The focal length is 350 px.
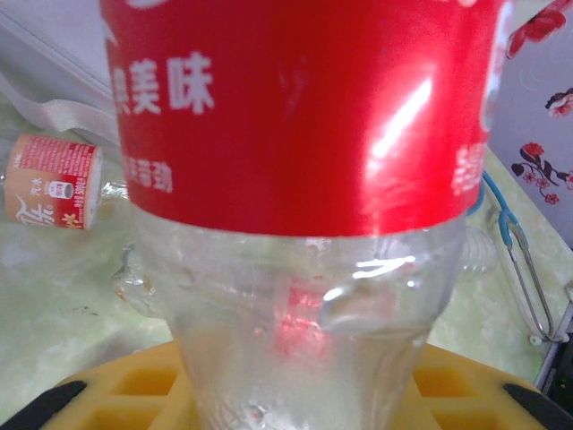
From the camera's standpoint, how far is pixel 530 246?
1.687 ft

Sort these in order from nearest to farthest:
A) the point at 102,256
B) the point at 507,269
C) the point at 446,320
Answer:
the point at 102,256 < the point at 446,320 < the point at 507,269

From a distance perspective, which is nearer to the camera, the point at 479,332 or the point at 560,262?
the point at 479,332

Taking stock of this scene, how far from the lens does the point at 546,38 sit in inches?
20.76

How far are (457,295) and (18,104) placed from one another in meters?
0.46

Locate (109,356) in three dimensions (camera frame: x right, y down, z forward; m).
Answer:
(-0.124, 0.100, 0.244)

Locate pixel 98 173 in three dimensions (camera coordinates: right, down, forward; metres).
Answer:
(-0.127, -0.028, 0.235)

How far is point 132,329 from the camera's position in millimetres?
257

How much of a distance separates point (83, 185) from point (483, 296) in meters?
0.44

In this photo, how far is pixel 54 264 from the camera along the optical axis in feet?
0.83

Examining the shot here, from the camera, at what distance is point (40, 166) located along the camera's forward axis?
218 millimetres

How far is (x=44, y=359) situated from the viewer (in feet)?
0.75

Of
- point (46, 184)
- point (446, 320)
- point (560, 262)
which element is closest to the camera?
point (46, 184)

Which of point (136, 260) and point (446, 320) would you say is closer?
point (136, 260)

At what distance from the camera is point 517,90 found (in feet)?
1.90

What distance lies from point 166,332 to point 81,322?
0.06 metres

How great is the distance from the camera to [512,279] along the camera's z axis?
0.47 metres

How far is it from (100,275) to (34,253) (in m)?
0.05

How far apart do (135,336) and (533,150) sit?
66.8 centimetres

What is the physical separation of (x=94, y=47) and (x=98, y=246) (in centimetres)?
14.3

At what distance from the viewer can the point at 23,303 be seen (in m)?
0.24

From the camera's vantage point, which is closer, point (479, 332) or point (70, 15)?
point (70, 15)

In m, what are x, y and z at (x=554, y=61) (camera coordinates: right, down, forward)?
(0.409, -0.234, 0.532)
